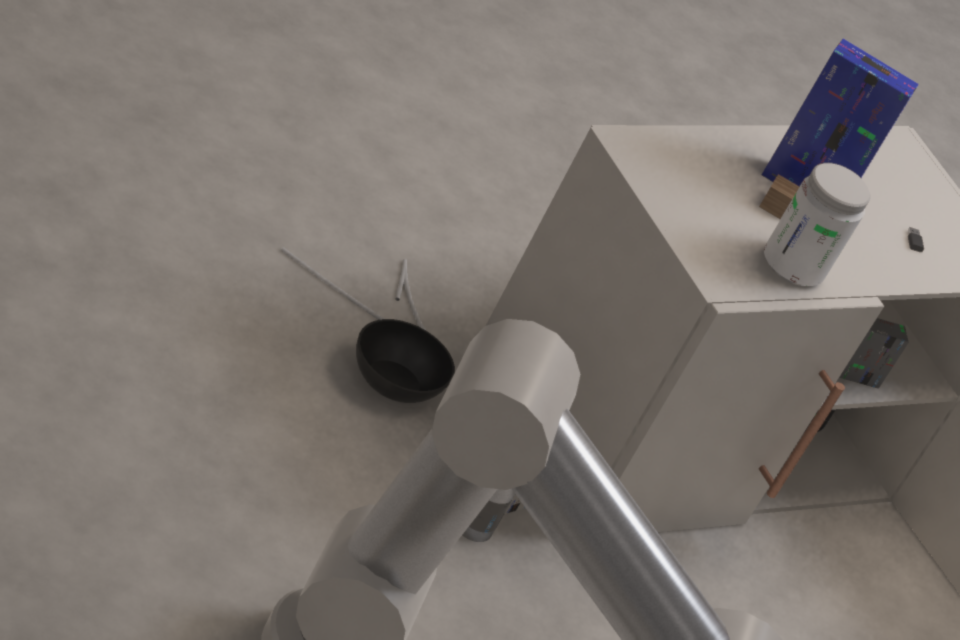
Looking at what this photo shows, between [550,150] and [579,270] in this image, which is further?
[550,150]

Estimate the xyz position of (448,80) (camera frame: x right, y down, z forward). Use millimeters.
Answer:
(-39, -297, 3717)

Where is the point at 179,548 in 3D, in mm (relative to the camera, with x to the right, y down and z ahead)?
(-294, 223, 2930)

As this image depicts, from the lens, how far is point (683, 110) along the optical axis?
3877mm

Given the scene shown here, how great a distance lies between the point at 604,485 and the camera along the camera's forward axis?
264.1 cm

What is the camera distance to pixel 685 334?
3.009 m

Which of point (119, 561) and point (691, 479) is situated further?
point (691, 479)

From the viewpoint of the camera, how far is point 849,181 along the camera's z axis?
3024 mm

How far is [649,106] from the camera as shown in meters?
3.853

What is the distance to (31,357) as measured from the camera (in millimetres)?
3050

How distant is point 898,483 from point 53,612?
3.512 feet

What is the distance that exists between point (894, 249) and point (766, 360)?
21.6 cm

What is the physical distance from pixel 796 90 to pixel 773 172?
34.05 inches

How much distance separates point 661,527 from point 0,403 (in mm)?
728

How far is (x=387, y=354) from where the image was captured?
128.41 inches

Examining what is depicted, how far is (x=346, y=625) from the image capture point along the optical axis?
278.7cm

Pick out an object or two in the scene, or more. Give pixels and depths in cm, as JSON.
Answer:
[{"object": "block", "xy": [779, 196], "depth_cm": 312.7}]

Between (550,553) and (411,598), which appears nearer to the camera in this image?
(411,598)
